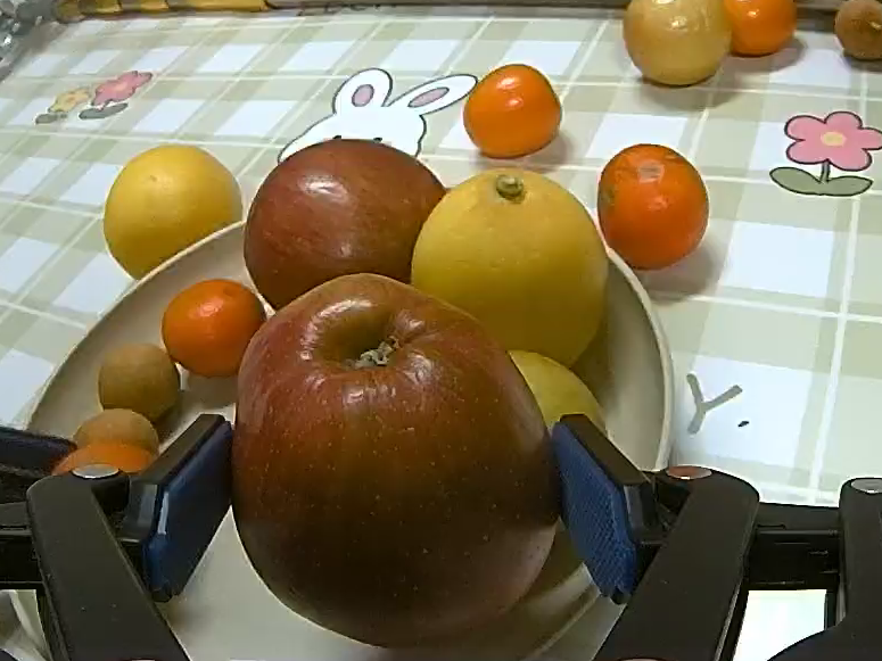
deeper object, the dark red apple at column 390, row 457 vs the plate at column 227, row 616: the plate
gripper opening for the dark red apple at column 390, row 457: 4.9 cm
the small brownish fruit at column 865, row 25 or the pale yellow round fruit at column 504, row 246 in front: the pale yellow round fruit
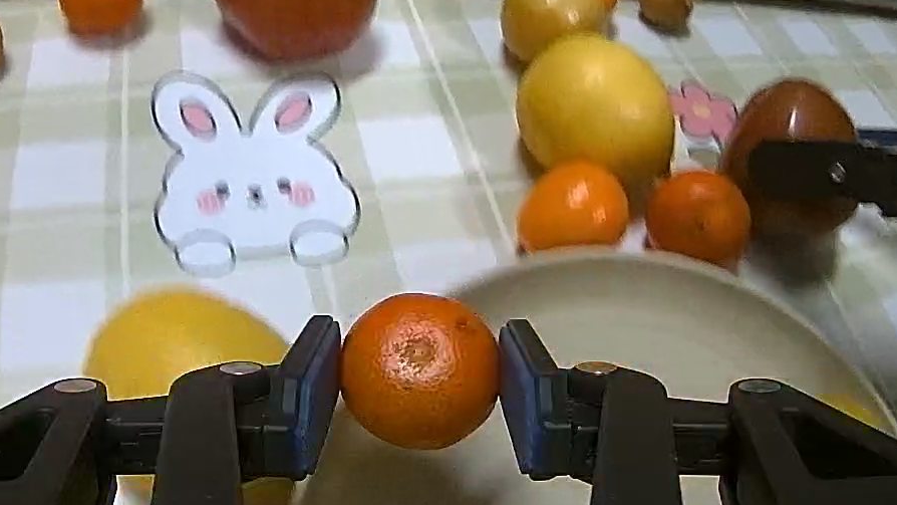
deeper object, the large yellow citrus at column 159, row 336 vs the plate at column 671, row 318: the plate
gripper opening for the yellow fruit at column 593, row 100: 5.8 cm
